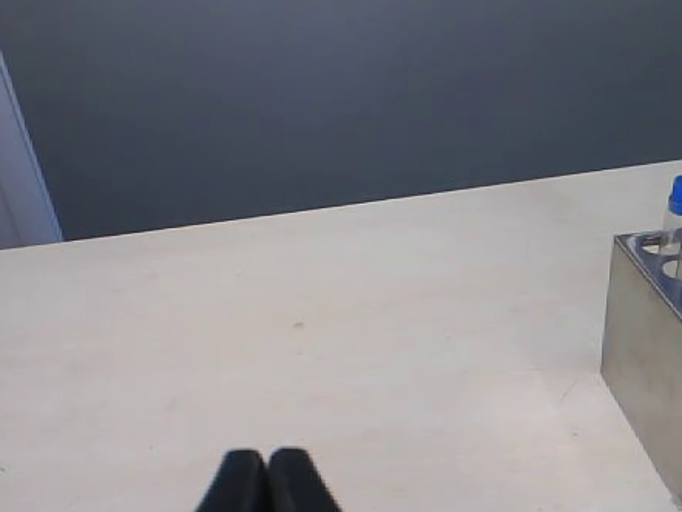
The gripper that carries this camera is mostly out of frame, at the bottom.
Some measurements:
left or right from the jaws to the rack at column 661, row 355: right
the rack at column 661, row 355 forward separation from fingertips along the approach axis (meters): 0.230
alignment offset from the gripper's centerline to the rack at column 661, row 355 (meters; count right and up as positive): (0.189, -0.077)
